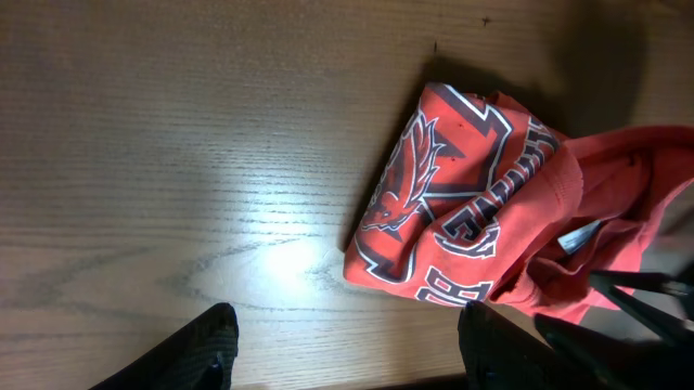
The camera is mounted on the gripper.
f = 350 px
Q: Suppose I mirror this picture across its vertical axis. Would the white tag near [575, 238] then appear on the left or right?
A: left
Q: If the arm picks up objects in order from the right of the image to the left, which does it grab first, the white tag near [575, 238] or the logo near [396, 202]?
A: the white tag
